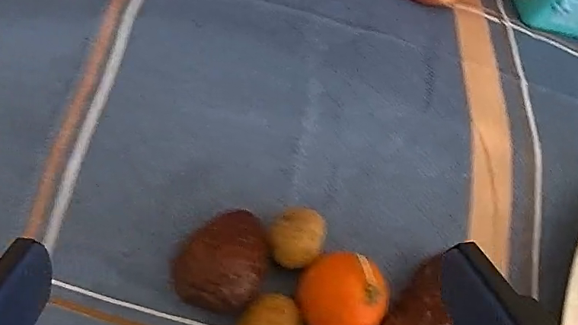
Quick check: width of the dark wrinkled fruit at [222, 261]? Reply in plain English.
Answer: That'd be about 3.1 centimeters.
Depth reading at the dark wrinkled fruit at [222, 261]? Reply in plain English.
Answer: Somewhere near 16.0 centimeters.
